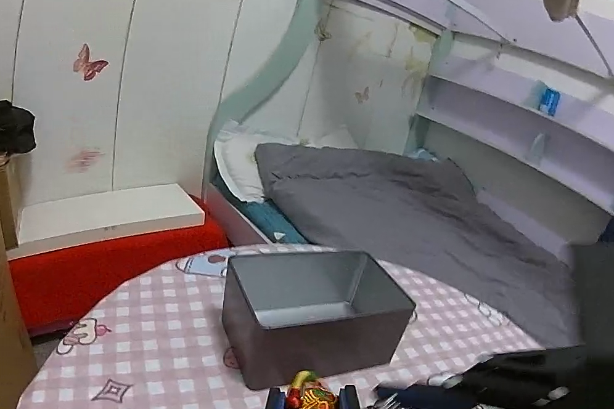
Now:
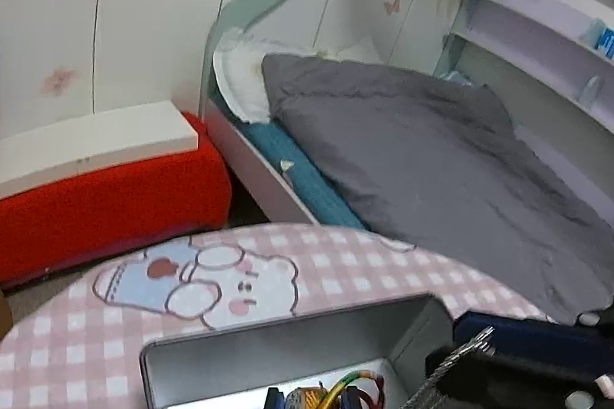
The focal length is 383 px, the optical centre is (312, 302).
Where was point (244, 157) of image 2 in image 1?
[242, 231]
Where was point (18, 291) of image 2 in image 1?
[44, 341]
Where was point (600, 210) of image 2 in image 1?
[558, 253]
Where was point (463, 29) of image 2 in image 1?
[425, 109]
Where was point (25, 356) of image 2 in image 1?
[137, 293]
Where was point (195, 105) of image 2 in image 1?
[199, 189]
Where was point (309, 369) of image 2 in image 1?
[305, 299]
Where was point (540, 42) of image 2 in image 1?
[492, 111]
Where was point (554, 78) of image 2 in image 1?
[506, 142]
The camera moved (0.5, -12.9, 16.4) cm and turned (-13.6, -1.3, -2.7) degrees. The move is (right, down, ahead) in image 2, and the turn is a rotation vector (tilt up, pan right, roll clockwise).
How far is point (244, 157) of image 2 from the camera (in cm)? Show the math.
In image 1: (242, 231)
Lens distortion: too large to triangulate
Depth ≈ 99.5 cm
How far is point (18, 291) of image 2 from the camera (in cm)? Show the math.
In image 1: (44, 341)
Lens distortion: too large to triangulate
Depth ≈ 90.5 cm
